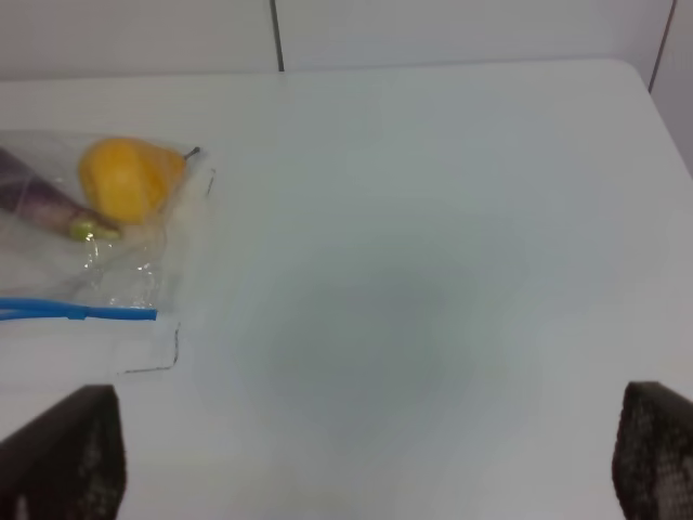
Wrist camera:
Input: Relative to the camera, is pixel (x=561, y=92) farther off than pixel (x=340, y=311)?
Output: yes
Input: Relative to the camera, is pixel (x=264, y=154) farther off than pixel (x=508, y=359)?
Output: yes
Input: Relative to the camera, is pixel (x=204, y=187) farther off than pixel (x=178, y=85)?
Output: no
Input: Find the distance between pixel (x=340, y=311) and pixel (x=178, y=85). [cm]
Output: 33.6
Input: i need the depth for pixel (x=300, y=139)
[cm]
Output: 61.0
